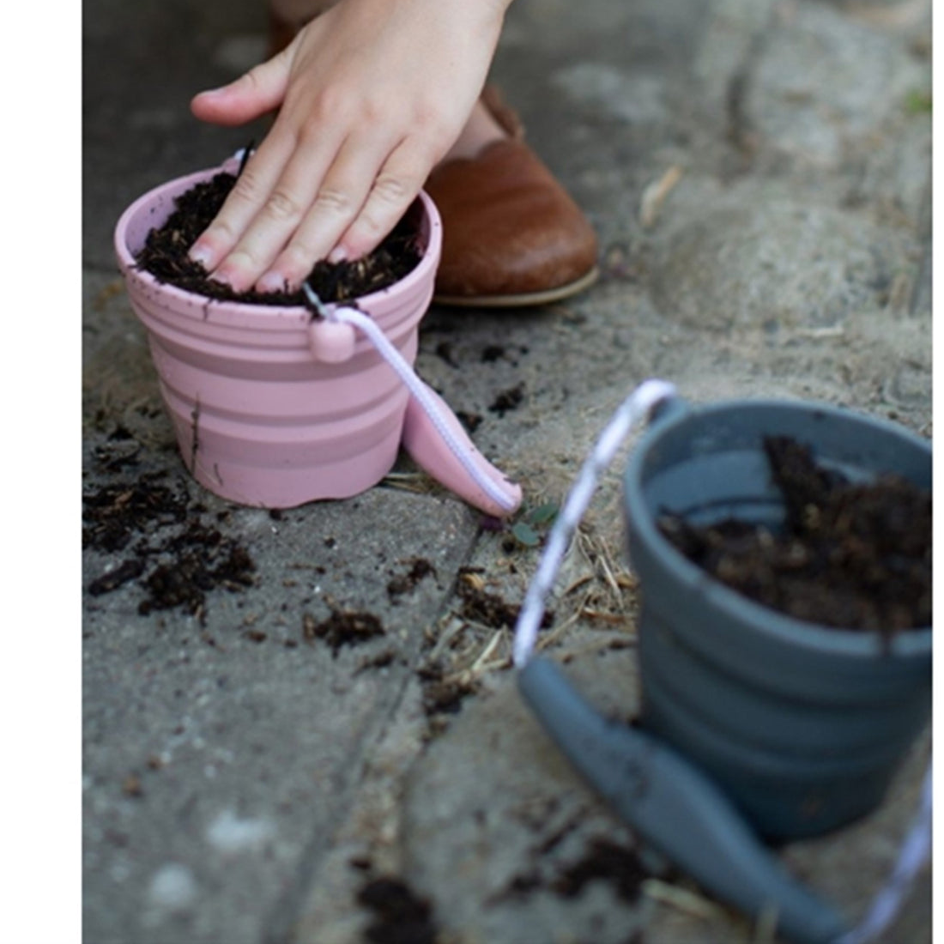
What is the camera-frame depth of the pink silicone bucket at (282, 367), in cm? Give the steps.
Opposite edges: (237, 159), (237, 504)
Real span parallel to the image plane ≈ 14.0 cm
Span in the image = 504 − 159 = 345 px
Focal length ≈ 1490 px
Depth = focal length × real span / span in the image = 1490 × 14.0 / 345 = 60.5 cm
